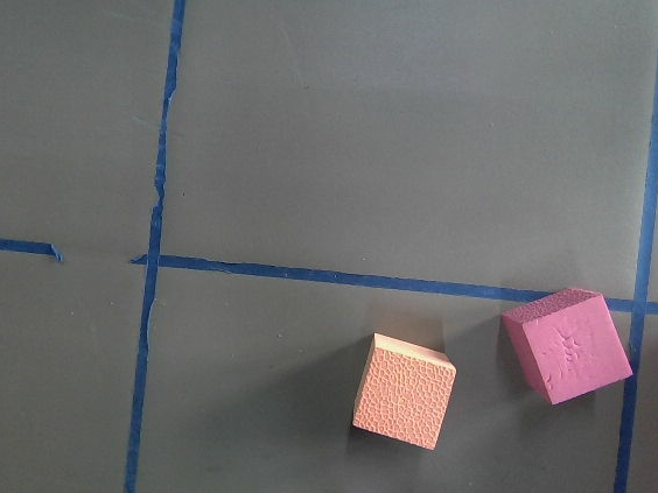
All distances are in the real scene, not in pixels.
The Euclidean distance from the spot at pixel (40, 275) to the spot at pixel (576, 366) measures four hundred thirty-four millimetres.
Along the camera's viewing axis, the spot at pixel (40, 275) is four hundred sixty-four millimetres out.
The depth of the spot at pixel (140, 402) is four hundred fifty-seven millimetres.
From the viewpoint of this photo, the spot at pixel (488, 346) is four hundred thirty-seven millimetres away.
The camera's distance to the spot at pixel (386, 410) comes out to three hundred eighty-two millimetres.
